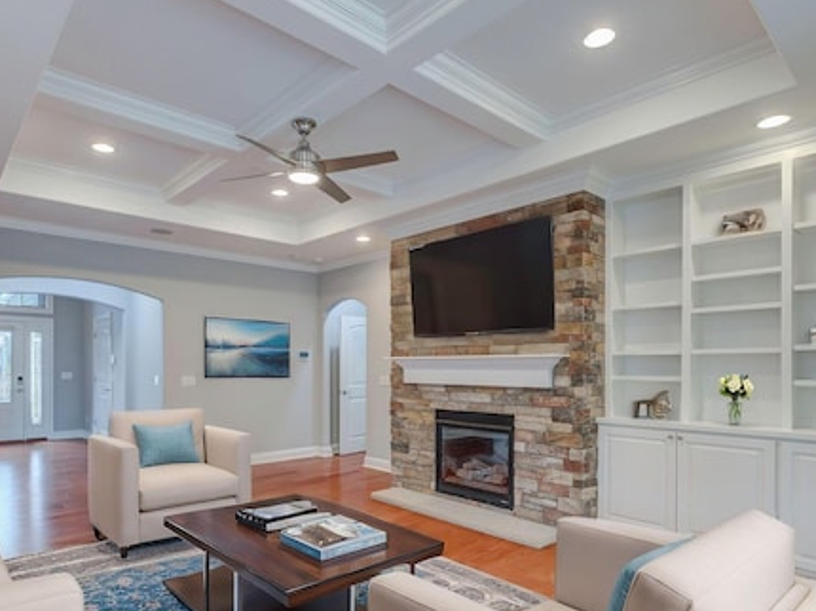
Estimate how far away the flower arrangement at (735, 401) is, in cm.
352.5
